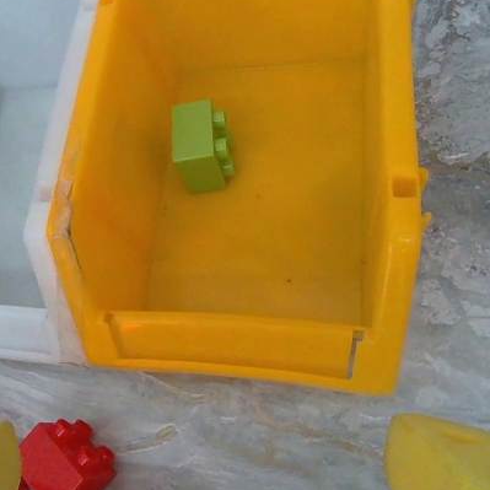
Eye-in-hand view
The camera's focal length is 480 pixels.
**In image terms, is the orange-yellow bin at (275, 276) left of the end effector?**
No.

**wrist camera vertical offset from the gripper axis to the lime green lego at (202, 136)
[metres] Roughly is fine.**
Estimate: 0.03 meters up.

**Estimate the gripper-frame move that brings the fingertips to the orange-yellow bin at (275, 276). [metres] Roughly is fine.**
It's 0.04 meters right, 0.03 meters down and 0.13 meters forward in the gripper's frame.

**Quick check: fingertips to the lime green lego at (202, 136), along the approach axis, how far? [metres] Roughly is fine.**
Looks like 0.15 meters.

